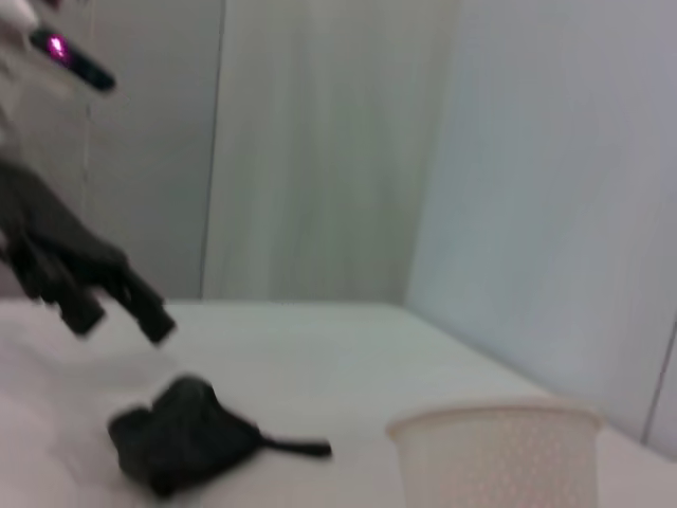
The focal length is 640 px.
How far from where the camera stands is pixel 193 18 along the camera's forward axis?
63.84 inches

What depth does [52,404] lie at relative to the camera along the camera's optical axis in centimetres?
44.3

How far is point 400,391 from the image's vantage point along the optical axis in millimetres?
567

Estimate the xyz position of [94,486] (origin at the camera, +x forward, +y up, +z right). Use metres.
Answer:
(0.356, -0.127, -0.138)

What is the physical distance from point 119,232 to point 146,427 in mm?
1436

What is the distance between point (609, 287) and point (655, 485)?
0.586 ft

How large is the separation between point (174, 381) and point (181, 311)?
0.253 m

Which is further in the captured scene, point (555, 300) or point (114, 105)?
point (114, 105)

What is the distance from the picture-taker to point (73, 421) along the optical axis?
0.424 m

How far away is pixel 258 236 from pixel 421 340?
90.4 cm

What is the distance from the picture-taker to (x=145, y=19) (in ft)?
5.175

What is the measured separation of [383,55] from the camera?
3.740ft

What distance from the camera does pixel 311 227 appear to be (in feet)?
4.407

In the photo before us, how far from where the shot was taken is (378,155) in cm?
114.9

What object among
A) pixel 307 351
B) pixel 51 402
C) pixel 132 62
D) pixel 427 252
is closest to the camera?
pixel 51 402

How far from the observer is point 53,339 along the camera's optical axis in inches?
22.08

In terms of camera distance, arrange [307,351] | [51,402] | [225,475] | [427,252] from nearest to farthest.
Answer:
1. [225,475]
2. [51,402]
3. [307,351]
4. [427,252]

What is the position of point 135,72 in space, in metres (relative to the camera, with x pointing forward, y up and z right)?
(1.602, 0.457, -0.519)

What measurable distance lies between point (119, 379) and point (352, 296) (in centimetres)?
72.5

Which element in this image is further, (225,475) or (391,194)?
(391,194)

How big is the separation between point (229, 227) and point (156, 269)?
0.245m

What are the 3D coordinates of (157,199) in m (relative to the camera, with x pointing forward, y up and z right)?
(1.732, 0.154, -0.507)
